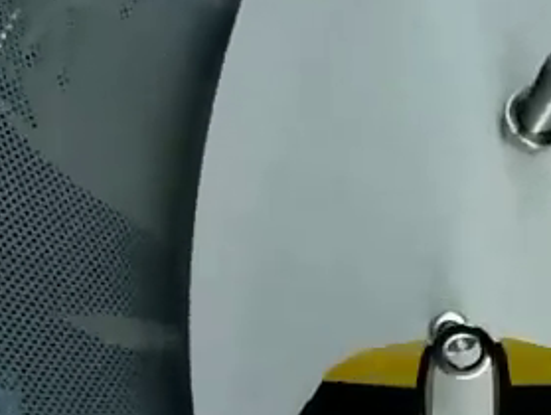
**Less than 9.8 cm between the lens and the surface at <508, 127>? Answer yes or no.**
no

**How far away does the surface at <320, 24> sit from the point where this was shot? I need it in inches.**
about 10.0 in

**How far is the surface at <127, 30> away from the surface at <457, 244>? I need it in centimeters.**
about 23.5 cm

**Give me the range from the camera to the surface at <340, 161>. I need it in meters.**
about 0.223 m

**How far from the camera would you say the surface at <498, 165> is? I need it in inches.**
about 7.7 in

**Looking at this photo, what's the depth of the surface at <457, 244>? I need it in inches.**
about 7.6 in

